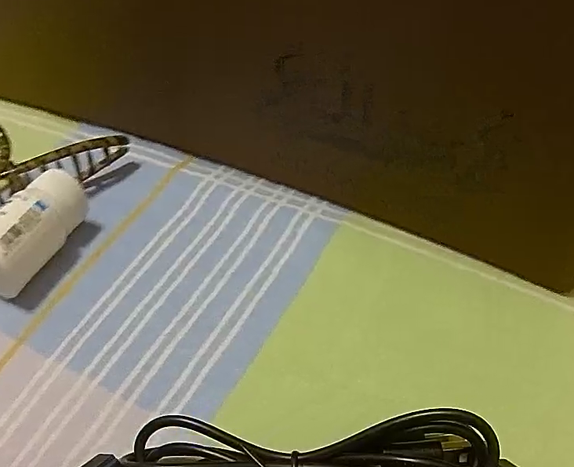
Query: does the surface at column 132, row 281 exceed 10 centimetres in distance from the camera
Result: Yes
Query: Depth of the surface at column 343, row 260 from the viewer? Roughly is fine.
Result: From the viewpoint of this photo, the surface at column 343, row 260 is 21 centimetres away.
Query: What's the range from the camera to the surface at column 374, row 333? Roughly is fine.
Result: The camera sees the surface at column 374, row 333 at a depth of 18 centimetres.
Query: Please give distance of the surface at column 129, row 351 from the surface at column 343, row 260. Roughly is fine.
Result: The vector from the surface at column 129, row 351 to the surface at column 343, row 260 has a length of 8 centimetres.
